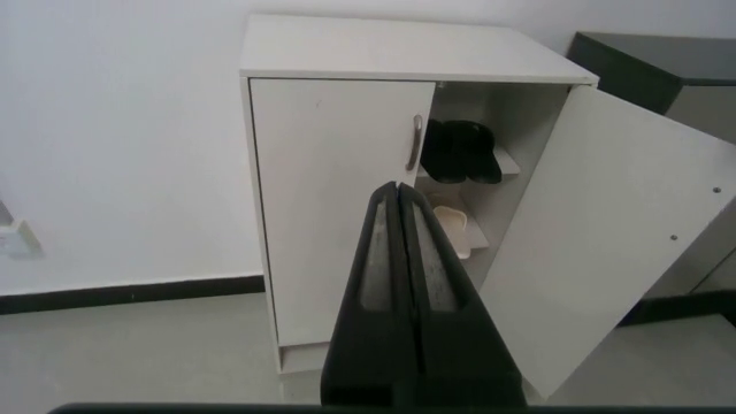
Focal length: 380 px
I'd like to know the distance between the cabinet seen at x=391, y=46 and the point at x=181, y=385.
About 31.6 in, straight-line.
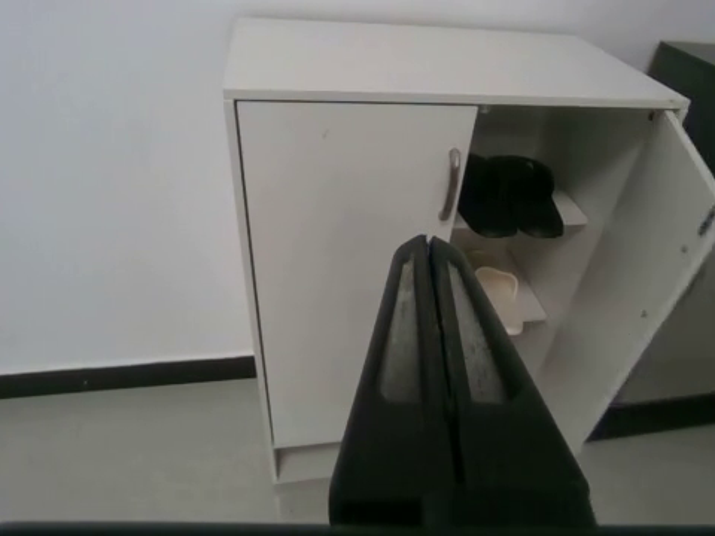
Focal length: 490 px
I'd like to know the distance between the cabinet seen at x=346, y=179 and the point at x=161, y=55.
About 12.9 in, straight-line.
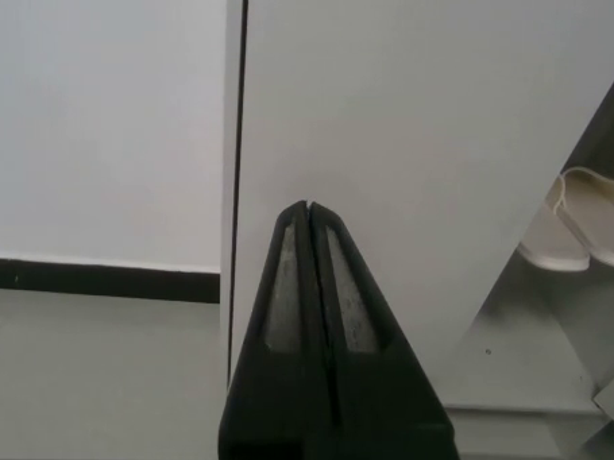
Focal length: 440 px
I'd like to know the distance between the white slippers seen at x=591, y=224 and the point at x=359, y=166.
About 11.5 in, straight-line.
